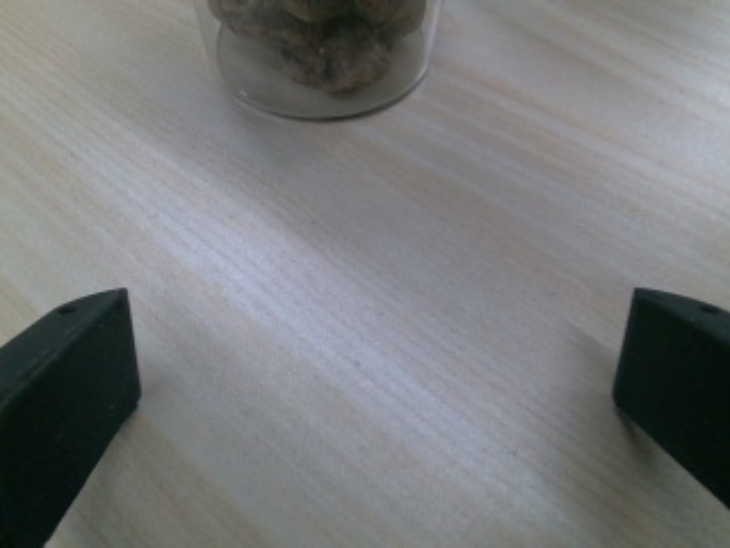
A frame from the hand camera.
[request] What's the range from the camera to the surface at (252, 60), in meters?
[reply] around 0.116 meters
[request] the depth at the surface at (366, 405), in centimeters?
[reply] around 9.7 centimeters
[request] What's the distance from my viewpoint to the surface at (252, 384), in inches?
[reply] around 3.8 inches
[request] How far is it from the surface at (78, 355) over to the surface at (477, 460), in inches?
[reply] around 2.8 inches
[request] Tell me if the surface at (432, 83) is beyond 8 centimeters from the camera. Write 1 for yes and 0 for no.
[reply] 1
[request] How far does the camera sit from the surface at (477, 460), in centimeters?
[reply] around 9.4 centimeters
